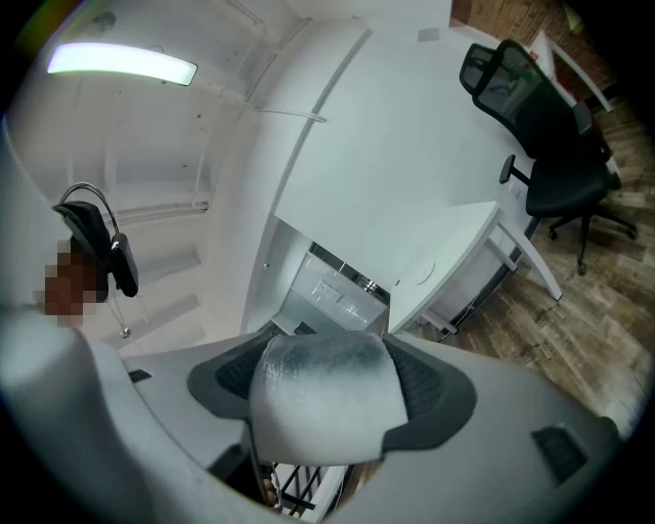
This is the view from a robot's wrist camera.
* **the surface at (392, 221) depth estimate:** 4 ft
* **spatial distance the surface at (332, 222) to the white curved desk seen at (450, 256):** 3 ft
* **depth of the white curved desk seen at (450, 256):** 2 ft
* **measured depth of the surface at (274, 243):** 12 ft
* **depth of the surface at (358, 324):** 14 ft
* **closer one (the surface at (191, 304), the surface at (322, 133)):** the surface at (322, 133)
